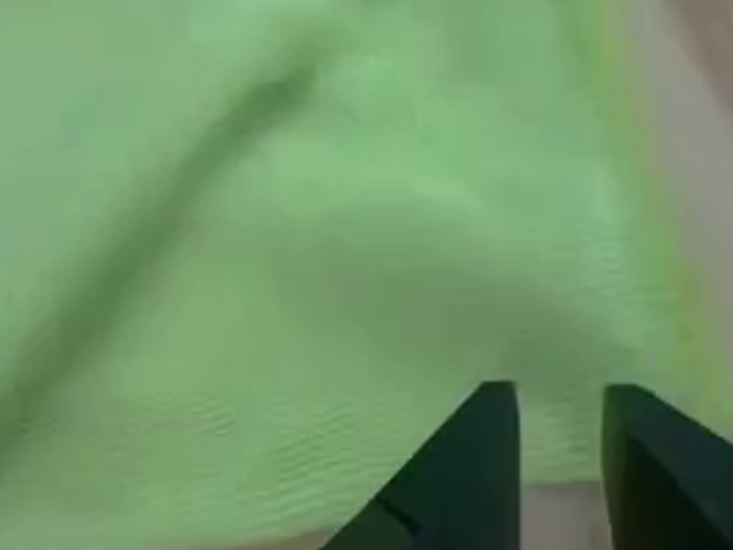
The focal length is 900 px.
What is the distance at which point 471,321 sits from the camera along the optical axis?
0.487 feet

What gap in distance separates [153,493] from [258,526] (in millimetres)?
21

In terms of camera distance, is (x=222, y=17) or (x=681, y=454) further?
(x=222, y=17)

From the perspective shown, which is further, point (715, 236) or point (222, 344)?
point (222, 344)

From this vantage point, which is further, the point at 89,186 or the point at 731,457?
the point at 89,186

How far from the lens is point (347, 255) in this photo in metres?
0.16

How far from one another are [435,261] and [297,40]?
5.1 centimetres

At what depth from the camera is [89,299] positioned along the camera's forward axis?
17.4cm

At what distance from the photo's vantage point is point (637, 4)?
156 millimetres

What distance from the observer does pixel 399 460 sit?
0.15m

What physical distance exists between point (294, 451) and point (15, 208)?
0.239 ft

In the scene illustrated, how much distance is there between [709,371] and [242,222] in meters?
0.09

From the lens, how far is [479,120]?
6.19 inches

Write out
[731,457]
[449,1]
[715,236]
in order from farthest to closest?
[449,1] → [715,236] → [731,457]

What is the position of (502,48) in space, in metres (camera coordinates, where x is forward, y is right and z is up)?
(0.160, 0.025, 0.041)

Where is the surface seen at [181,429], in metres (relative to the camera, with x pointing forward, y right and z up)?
(0.165, -0.032, -0.027)

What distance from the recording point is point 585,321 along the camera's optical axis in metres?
0.14

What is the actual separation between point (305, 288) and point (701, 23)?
3.29 inches

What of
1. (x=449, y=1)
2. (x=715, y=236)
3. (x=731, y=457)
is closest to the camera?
(x=731, y=457)

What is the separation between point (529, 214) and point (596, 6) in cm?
4.1

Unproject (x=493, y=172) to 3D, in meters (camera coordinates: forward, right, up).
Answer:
(0.153, 0.022, 0.018)

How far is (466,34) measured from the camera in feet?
0.53

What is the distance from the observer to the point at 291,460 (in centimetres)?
15.6
